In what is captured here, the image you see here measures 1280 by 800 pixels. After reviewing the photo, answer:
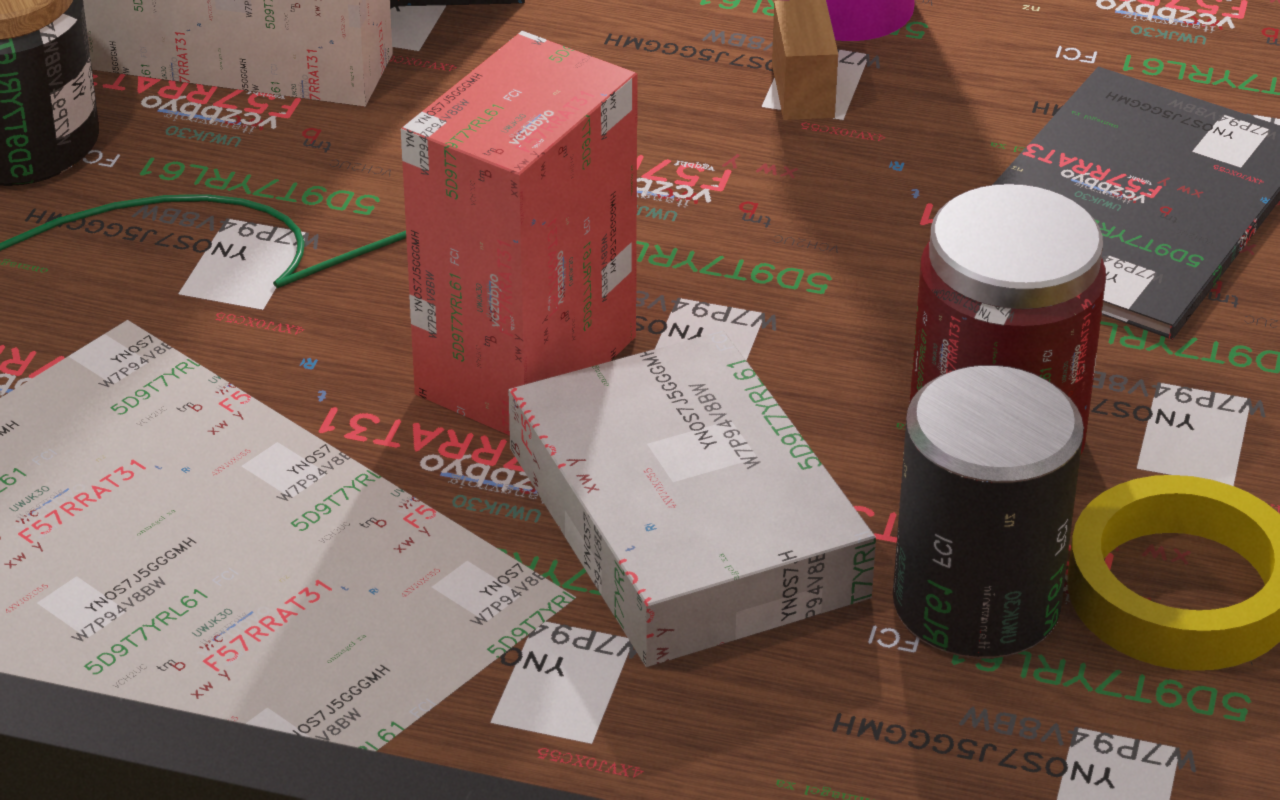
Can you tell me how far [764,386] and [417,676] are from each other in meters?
0.218

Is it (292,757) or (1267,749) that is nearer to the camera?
(292,757)

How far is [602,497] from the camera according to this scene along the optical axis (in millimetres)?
1381

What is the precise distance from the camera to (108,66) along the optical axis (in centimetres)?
169.8

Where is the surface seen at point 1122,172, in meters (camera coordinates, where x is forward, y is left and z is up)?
(1.620, -0.249, 0.118)

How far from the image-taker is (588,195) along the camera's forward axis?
143.0 cm

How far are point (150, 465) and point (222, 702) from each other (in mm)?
161

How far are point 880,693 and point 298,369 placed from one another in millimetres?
344

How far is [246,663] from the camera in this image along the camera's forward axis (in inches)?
53.26

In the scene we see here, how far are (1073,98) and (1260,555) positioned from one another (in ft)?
1.189

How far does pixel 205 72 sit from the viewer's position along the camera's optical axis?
5.532 feet

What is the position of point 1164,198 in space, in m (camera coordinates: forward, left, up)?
(1.602, -0.268, 0.103)

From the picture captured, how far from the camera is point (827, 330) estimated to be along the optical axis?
1532 millimetres

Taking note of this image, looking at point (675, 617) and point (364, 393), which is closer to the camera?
point (675, 617)

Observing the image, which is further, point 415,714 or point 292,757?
point 415,714

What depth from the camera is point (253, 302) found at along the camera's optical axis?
5.076ft

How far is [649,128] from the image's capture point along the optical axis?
1664 millimetres
